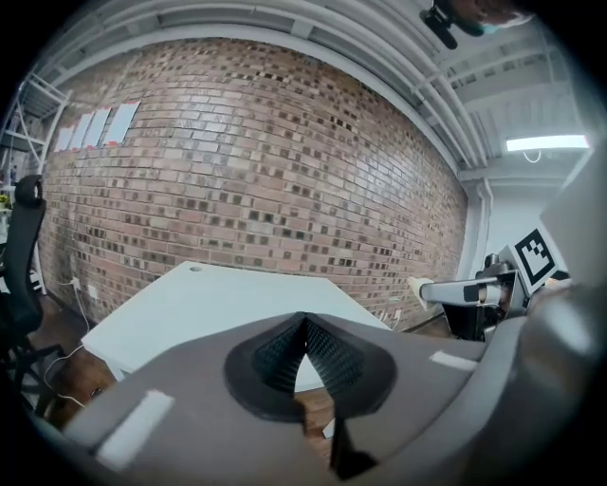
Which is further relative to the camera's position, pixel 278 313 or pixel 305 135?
pixel 305 135

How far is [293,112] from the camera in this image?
0.68 meters

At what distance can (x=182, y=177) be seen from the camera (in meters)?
0.56

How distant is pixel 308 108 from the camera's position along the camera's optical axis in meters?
0.70

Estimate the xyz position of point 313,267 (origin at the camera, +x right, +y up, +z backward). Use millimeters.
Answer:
(64, -152, -848)

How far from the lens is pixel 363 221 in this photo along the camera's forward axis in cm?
92.3

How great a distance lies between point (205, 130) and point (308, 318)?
3.080 feet

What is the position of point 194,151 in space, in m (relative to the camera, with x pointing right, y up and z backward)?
(-0.550, 0.463, -0.555)

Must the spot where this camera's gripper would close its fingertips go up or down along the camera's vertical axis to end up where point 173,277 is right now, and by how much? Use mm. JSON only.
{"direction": "down", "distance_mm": 81}

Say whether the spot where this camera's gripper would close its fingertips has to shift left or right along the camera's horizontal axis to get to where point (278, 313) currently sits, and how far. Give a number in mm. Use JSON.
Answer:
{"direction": "left", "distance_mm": 83}

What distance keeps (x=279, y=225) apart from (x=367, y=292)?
2.774 feet

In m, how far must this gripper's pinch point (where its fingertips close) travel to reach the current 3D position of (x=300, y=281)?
0.63

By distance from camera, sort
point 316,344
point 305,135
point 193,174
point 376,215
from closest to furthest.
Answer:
1. point 316,344
2. point 193,174
3. point 305,135
4. point 376,215

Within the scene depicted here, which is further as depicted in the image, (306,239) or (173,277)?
(306,239)

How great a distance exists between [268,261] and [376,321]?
0.58 m

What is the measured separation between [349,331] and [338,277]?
0.89 metres

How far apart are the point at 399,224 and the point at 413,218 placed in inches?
8.61

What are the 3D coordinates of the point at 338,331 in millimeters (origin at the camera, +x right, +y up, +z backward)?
(21, -53, -75)

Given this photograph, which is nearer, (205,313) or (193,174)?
(205,313)

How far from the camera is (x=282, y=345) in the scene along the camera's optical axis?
7.4cm

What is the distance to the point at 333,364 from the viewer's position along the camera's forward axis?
0.07 m

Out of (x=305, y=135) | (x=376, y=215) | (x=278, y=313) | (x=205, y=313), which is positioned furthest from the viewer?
(x=376, y=215)

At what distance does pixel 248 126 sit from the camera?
620mm

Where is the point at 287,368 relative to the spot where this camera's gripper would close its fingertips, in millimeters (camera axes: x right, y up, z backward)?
(-18, -32, 33)

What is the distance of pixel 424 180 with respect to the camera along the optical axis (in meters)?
1.13

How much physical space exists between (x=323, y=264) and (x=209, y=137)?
38.11 inches

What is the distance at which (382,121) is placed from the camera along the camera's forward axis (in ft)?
2.90
